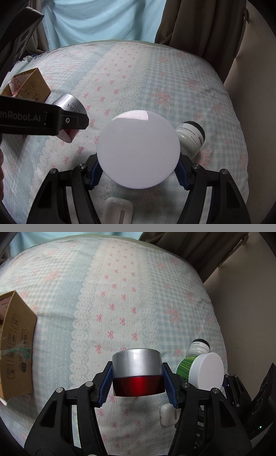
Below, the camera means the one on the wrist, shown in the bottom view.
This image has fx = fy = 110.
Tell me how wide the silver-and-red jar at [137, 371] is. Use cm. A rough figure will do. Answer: 5 cm
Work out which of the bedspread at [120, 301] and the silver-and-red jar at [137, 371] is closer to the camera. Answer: The silver-and-red jar
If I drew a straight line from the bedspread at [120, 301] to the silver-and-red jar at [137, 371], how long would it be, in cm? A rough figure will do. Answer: 18 cm
